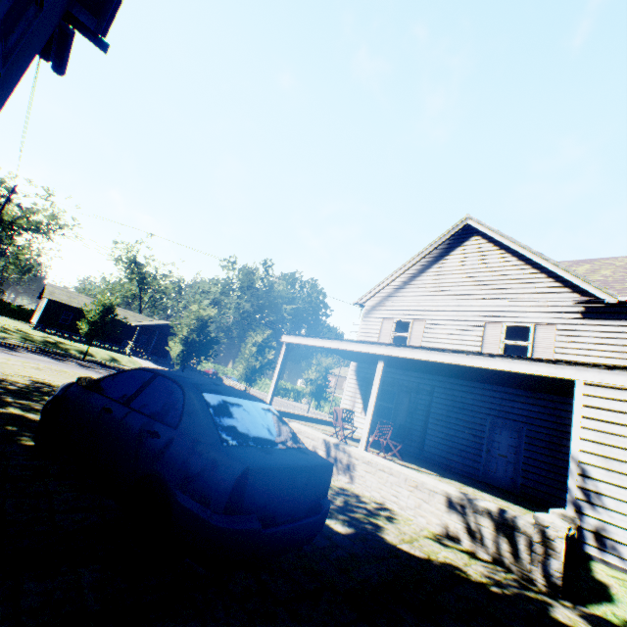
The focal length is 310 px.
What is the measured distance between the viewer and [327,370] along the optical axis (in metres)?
33.7

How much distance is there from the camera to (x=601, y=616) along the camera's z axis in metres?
4.43

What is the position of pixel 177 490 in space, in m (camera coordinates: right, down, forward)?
(-1.21, 1.58, 2.79)

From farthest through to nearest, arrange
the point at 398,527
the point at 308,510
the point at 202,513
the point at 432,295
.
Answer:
the point at 432,295
the point at 398,527
the point at 308,510
the point at 202,513

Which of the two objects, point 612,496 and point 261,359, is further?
point 261,359

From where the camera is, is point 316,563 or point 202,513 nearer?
point 202,513

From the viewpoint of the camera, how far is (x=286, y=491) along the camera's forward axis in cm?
304

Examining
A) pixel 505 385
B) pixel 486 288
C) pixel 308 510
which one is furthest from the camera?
pixel 486 288

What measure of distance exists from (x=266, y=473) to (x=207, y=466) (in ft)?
1.75

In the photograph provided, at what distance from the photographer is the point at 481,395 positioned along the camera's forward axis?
12281mm

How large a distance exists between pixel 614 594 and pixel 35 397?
11712 millimetres

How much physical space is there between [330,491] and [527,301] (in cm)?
1078

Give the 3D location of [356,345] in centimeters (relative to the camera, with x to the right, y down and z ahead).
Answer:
(148, 111, 1089)

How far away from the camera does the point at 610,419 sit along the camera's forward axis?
608 cm

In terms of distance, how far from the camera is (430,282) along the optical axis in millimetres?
15625

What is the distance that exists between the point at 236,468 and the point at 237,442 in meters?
0.43

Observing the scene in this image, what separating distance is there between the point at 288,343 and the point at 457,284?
8288 mm

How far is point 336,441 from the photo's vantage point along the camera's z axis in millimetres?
8328

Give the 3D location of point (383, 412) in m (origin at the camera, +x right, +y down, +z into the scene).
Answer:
(3.38, 4.80, 15.13)

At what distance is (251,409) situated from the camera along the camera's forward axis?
384cm

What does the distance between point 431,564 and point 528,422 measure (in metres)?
8.69

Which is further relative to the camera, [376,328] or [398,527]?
[376,328]

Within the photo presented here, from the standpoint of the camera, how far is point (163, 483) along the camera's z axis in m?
2.93
